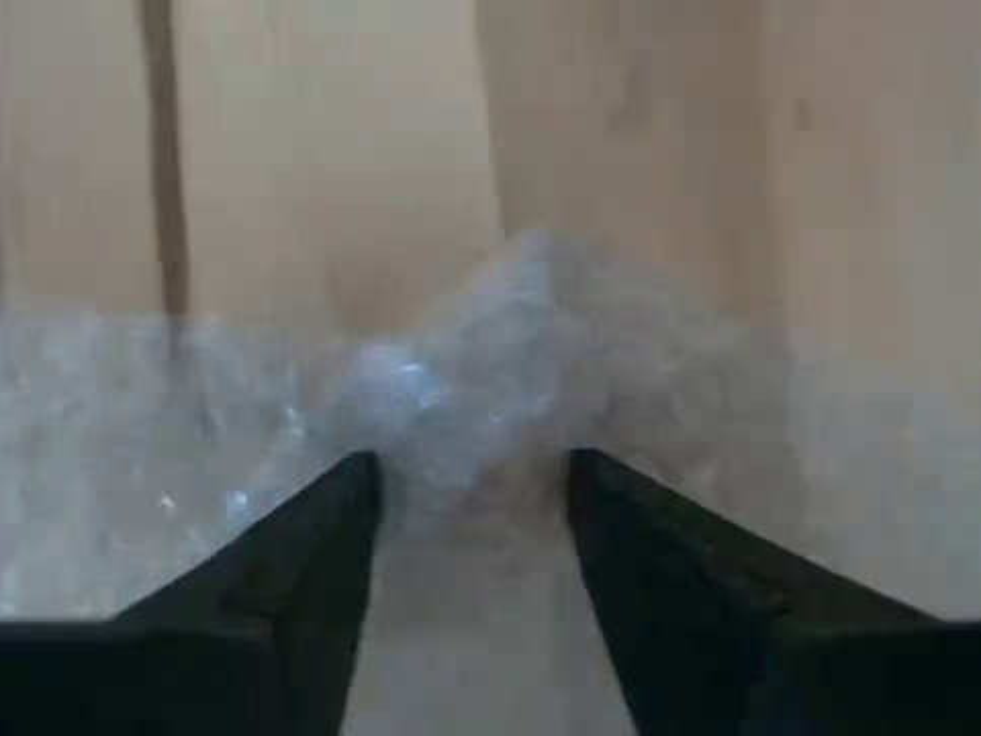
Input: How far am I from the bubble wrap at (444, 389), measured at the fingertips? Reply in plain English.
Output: The bubble wrap at (444, 389) is located 1.9 centimeters from the end effector's fingertips.
